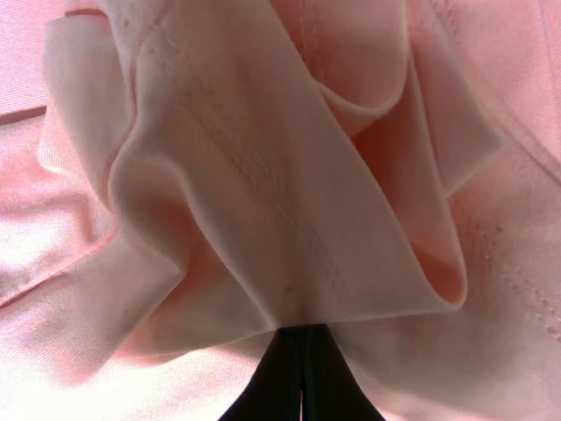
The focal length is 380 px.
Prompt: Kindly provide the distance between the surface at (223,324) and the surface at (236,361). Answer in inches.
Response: Around 0.6 inches.

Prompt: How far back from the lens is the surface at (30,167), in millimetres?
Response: Around 100 millimetres.

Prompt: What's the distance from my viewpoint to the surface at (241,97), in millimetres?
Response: Around 79 millimetres.

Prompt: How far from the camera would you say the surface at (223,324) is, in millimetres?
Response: Around 98 millimetres.

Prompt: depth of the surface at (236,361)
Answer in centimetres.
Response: Around 10.5 centimetres.

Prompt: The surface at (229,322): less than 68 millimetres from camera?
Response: No.

